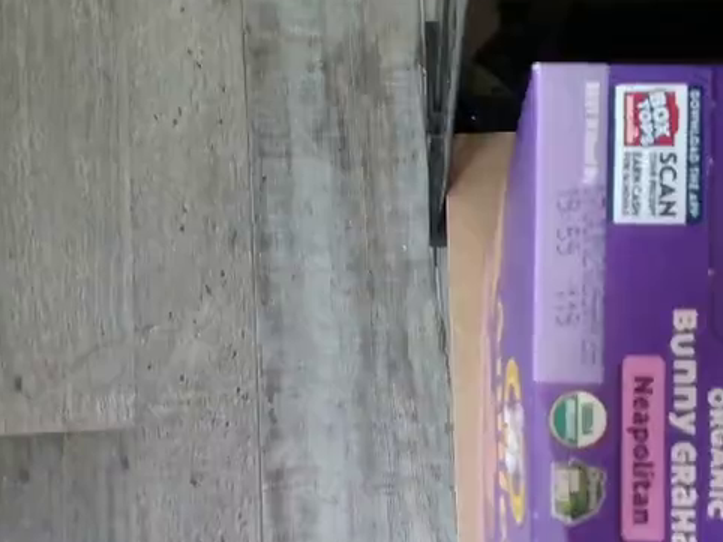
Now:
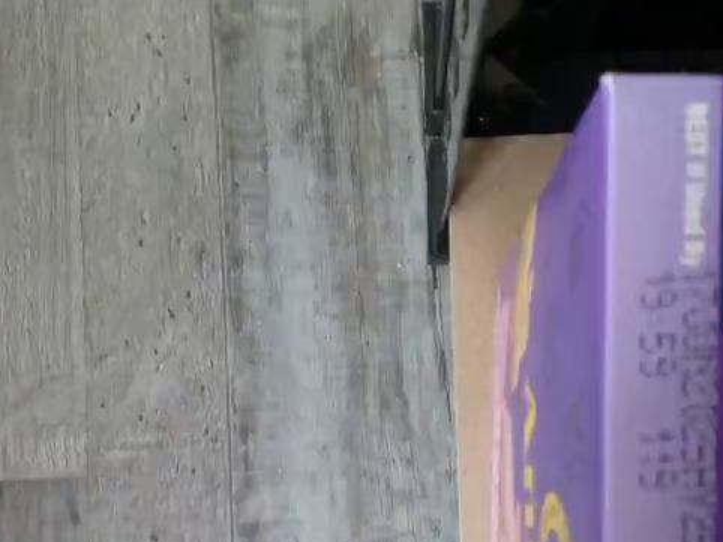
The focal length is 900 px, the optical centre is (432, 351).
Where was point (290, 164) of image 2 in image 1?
[310, 160]
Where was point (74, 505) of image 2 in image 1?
[124, 452]
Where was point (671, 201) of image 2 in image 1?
[576, 143]
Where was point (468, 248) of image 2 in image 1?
[463, 229]
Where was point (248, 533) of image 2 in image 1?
[274, 478]
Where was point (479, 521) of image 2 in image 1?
[471, 453]
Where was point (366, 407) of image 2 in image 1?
[376, 370]
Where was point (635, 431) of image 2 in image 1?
[553, 289]
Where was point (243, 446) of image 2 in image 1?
[269, 403]
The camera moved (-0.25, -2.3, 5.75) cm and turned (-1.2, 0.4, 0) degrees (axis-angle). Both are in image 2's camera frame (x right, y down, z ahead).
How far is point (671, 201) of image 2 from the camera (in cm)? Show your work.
In image 1: (576, 143)
Lens distortion: small
With the camera's turn undone = (576, 143) rotated by (1.2, -0.4, 0) degrees = (570, 123)
Shift in x = 570 − 671 = -101 px
Pixels from centre = 570 − 432 = 138 px
Depth = (focal length × move right − pixels from centre × move ahead) ÷ shift = (900 × (-0.25) − 138 × 5.75) ÷ (-101) = (-225 − 793.5) ÷ (-101) = -1018.5 ÷ (-101) = 10.1 cm
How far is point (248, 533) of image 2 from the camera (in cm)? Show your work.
In image 1: (274, 478)
Lens distortion: small
With the camera's turn undone = (274, 478) rotated by (1.2, -0.4, 0) degrees = (268, 459)
Shift in y = 459 − 533 = -74 px
Pixels from centre = 459 − 351 = 108 px
Depth = (focal length × move down − pixels from centre × move ahead) ÷ shift = (900 × (-2.3) − 108 × 5.75) ÷ (-74) = (-2070 − 621) ÷ (-74) = -2691 ÷ (-74) = 36.4 cm
